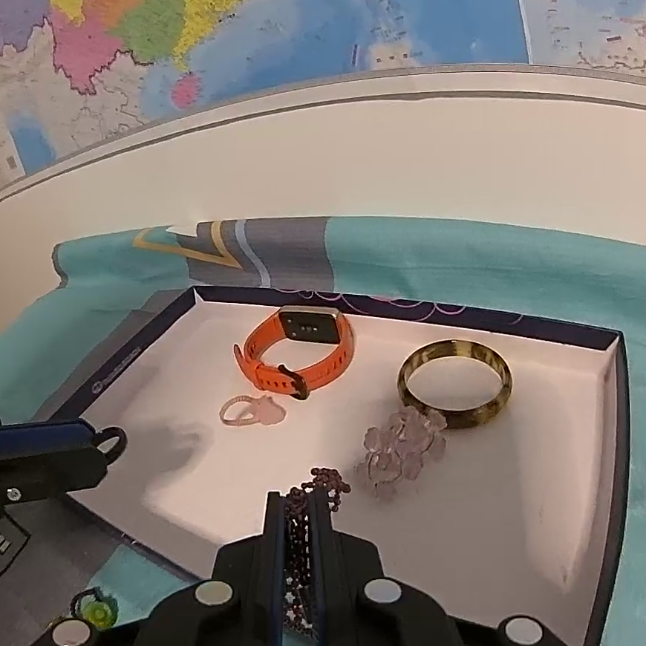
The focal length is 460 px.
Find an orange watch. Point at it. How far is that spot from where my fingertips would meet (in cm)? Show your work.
Where the fingertips would meet: pixel (296, 516), depth ≈ 12.9 cm
Orange watch: pixel (324, 326), depth ≈ 28.2 cm
Ahead = object depth − fingertip depth = 28.2 − 12.9 = 15.3 cm
Right of the fingertips ≈ 1.9 cm
Down from the fingertips ≈ -7.7 cm
Straight-line distance = √(ahead² + right² + down²) = √(15.3² + 1.9² + (-7.7)²) = 17.2 cm
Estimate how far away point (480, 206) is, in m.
0.280
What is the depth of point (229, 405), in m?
0.266
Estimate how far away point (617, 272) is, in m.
0.233
